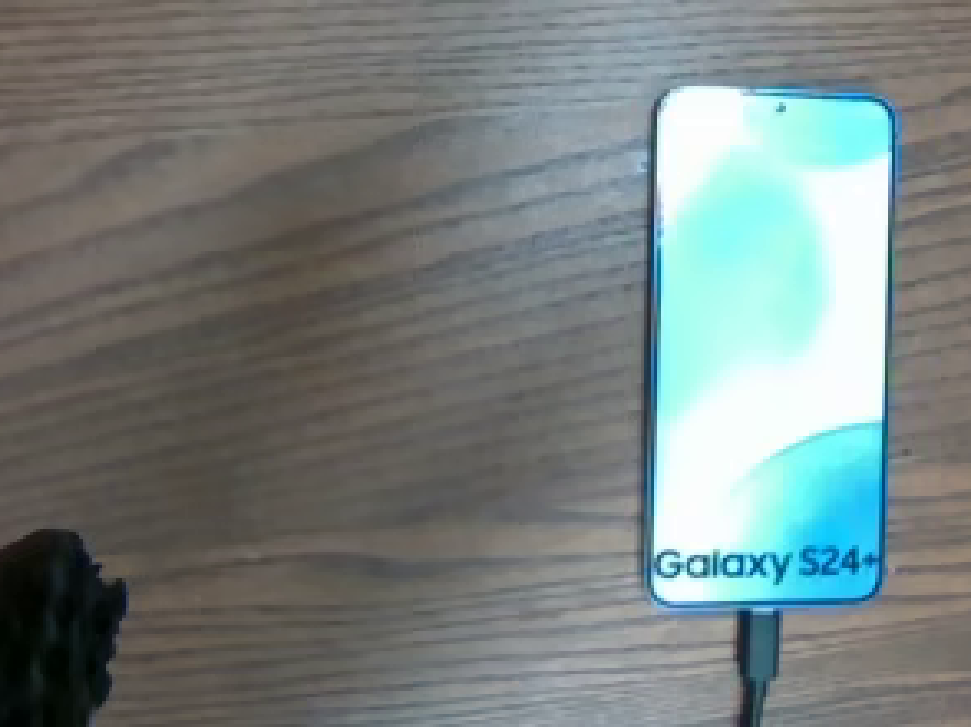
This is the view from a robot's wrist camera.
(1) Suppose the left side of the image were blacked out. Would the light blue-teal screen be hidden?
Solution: no
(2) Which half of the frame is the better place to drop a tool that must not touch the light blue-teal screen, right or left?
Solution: left
